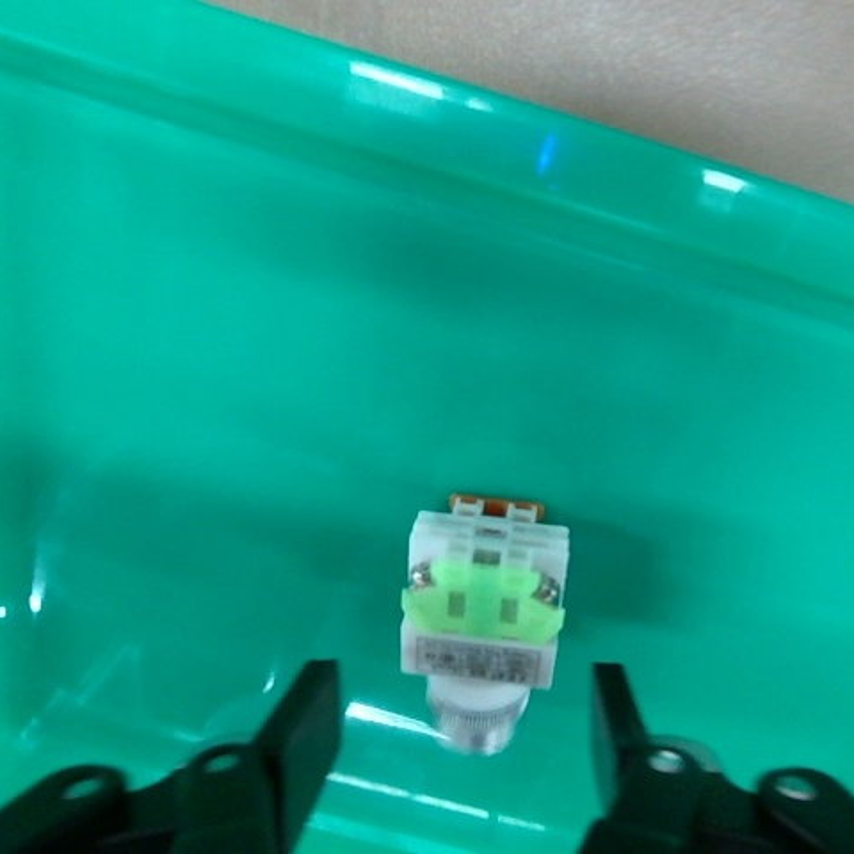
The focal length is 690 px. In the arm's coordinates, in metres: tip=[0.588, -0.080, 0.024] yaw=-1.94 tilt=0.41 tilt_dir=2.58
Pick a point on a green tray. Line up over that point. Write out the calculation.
Green tray: pixel (278, 289)
Where the gripper would land: (465, 685)
Error right in the image: about -0.044 m
Error up in the image: about 0.088 m
Image right, in the arm's axes = (cos(yaw), sin(yaw)) = (cos(-1.94), sin(-1.94)) = (-0.361, -0.933)
Image up, in the arm's axes = (-sin(yaw), cos(yaw)) = (0.933, -0.361)
Move = error right * image right + error up * image up = -0.044 * (-0.361, -0.933) + 0.088 * (0.933, -0.361) = (0.098, 0.009) m
Goal = tip + move = (0.588, -0.080) + (0.098, 0.009) = (0.686, -0.071) m
Length of the move = sqrt(0.098^2 + 0.009^2) = 0.098 m
Lined up already (within 0.02 m)? 0.098 >= 0.02, so no
